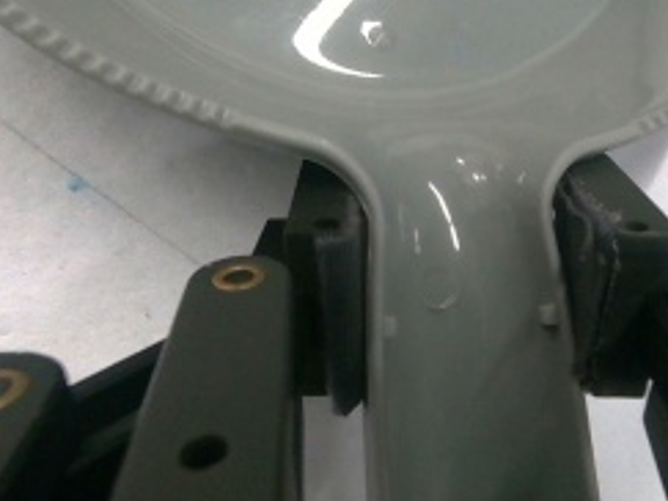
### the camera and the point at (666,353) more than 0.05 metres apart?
Yes.

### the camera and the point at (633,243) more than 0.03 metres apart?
Yes.

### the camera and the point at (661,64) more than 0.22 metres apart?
No.

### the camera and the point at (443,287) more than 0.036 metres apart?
Yes.

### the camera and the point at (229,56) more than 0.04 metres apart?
Yes.

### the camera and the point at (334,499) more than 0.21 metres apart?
No.

